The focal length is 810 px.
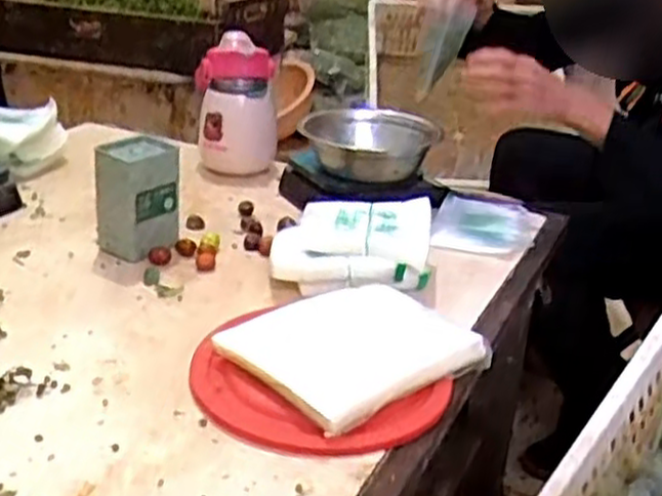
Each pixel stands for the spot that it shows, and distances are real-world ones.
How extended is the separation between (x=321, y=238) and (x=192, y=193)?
0.941 feet

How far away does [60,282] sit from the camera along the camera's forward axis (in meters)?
0.888

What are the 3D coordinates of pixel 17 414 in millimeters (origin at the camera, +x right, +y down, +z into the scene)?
(-255, 136, 664)

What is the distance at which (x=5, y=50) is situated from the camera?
2.102m

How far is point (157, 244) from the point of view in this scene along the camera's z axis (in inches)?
37.22

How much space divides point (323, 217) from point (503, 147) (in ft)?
1.840

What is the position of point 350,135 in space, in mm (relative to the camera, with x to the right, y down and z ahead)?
(29, -165, 1194)

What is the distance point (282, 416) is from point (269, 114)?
705mm

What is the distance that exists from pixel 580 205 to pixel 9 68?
1.575 metres

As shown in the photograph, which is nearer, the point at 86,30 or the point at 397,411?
the point at 397,411

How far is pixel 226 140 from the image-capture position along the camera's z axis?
3.996 ft

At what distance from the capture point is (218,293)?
0.895 m

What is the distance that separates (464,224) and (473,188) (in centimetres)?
60.7

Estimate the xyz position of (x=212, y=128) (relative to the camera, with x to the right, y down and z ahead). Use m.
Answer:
(-0.177, -0.179, 1.224)

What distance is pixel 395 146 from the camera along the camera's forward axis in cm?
120.8

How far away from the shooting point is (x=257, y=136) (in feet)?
4.075

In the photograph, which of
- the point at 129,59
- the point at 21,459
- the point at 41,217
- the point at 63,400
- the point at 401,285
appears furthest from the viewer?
the point at 129,59

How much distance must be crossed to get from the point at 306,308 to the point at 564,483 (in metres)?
0.287

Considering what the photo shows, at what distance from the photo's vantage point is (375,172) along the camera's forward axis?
1065 mm

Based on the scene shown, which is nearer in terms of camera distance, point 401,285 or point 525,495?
point 401,285

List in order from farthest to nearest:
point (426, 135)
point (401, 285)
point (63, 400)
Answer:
point (426, 135), point (401, 285), point (63, 400)

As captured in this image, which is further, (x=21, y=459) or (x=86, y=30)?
(x=86, y=30)

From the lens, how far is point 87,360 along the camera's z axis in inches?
29.20
